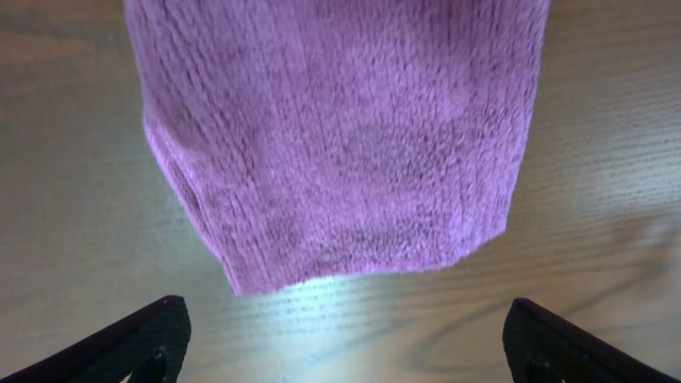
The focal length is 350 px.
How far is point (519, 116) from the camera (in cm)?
13.9
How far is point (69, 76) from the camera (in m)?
0.134
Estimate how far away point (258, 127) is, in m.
0.125
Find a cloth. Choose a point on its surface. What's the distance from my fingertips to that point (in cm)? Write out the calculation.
Where the fingertips would meet: at (340, 314), depth ≈ 9.5 cm
Cloth: at (336, 112), depth ≈ 12.9 cm
Ahead = object depth − fingertip depth = 12.9 − 9.5 = 3.4 cm
Right of the fingertips ≈ -0.2 cm
Down from the fingertips ≈ -6.4 cm
Distance = √(ahead² + right² + down²) = √(3.4² + (-0.2)² + (-6.4)²) = 7.2 cm
